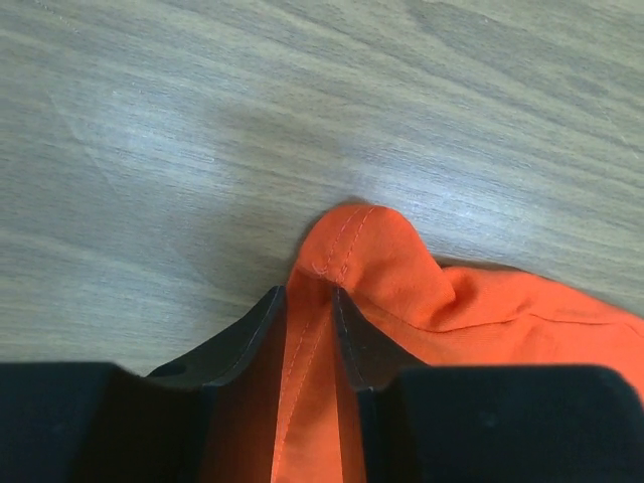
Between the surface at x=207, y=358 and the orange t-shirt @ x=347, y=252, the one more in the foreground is the surface at x=207, y=358.
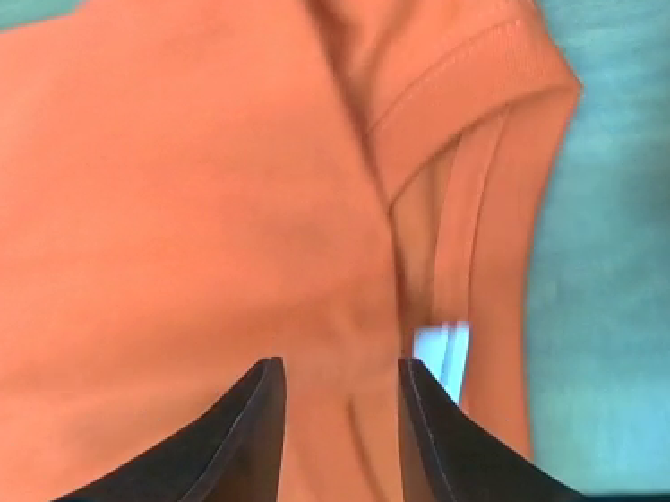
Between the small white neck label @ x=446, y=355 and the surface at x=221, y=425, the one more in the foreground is the surface at x=221, y=425.
